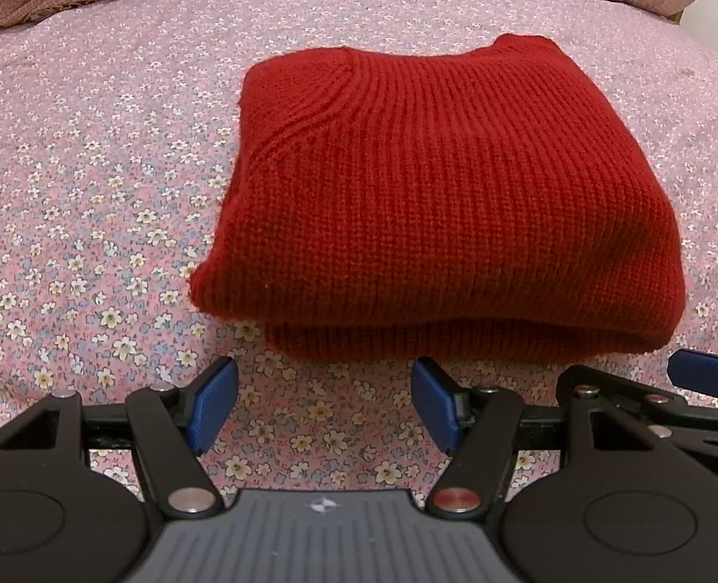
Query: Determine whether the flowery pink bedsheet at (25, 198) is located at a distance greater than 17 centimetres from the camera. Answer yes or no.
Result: Yes.
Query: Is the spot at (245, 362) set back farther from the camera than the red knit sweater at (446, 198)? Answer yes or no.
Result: Yes.
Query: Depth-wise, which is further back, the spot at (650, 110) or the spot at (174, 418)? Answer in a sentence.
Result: Ranking the spot at (650, 110) and the spot at (174, 418) by depth, the farther comes out as the spot at (650, 110).
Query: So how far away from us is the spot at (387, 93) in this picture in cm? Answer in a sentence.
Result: The range from the camera to the spot at (387, 93) is 18.4 centimetres.
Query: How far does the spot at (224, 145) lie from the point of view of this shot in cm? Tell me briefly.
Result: The spot at (224, 145) sits 28.1 centimetres from the camera.
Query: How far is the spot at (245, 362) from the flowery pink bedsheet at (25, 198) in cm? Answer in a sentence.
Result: The real-world distance between the spot at (245, 362) and the flowery pink bedsheet at (25, 198) is approximately 20.2 centimetres.
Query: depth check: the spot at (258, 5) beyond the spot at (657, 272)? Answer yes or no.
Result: Yes.
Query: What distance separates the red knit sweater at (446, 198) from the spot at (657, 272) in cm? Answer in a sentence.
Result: Between the red knit sweater at (446, 198) and the spot at (657, 272), the distance is 10.1 centimetres.
